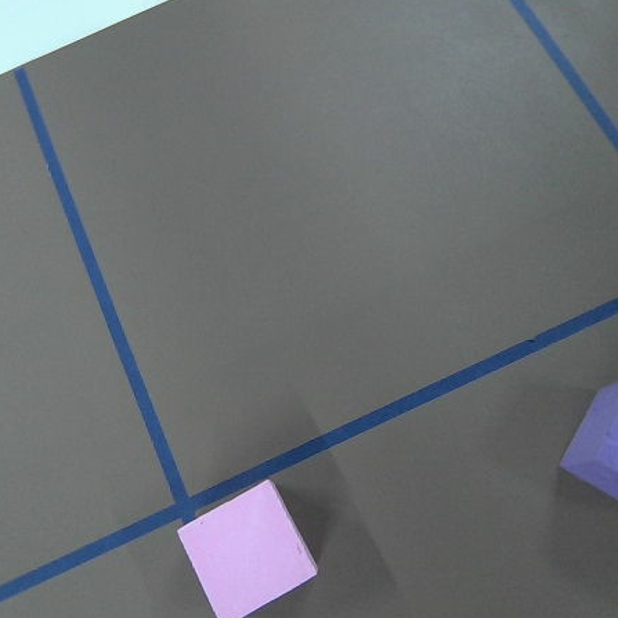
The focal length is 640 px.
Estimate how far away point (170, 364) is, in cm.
47.4
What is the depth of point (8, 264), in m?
0.509
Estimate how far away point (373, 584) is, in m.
0.421
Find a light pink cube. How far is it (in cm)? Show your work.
Pixel: (245, 546)
Opposite edges: (199, 579), (295, 526)
Apparent size = sqrt((295 - 199)^2 + (579 - 526)^2) = 110 px
Actual size ≈ 6.4 cm
Depth = focal length * actual size / apparent size = 640 * 6.4 / 110 = 37.2 cm
